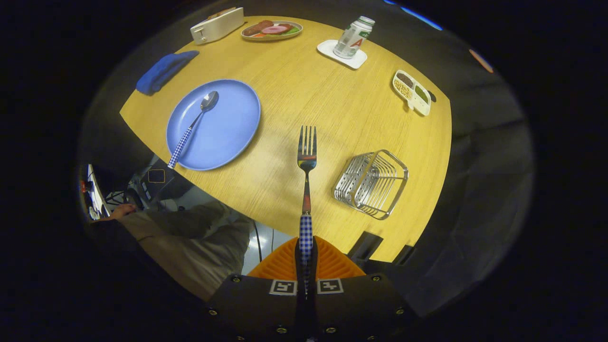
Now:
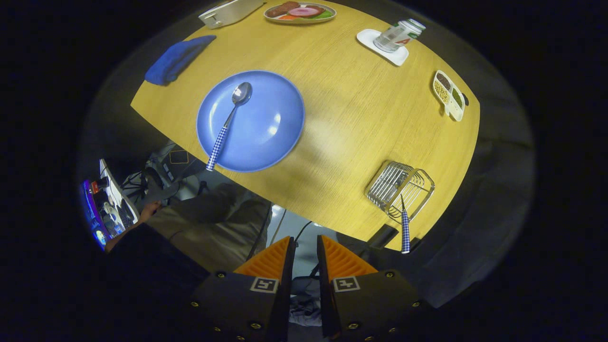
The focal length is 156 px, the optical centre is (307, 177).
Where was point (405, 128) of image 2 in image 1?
[368, 125]
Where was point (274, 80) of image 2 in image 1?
[238, 87]
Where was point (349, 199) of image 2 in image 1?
[316, 202]
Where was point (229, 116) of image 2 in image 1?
[195, 119]
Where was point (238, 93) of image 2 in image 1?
[206, 100]
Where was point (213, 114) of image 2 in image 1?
[182, 119]
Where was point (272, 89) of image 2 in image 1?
[235, 95]
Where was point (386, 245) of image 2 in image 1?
[372, 256]
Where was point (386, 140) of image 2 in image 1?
[348, 137]
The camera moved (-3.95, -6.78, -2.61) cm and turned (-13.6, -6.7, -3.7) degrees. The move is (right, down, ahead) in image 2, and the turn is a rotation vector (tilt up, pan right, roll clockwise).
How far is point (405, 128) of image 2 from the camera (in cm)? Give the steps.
Match in image 1: (368, 125)
Lens distortion: too large to triangulate
Depth ≈ 28.6 cm
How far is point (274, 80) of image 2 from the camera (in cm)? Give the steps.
Match in image 1: (238, 87)
Lens distortion: too large to triangulate
Depth ≈ 22.8 cm
